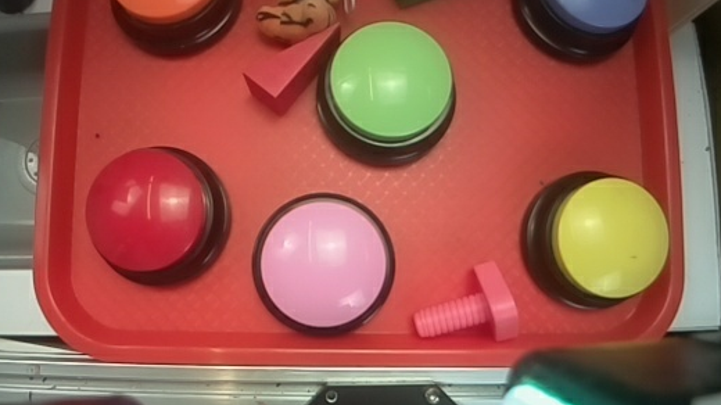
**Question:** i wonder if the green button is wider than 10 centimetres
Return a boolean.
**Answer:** False

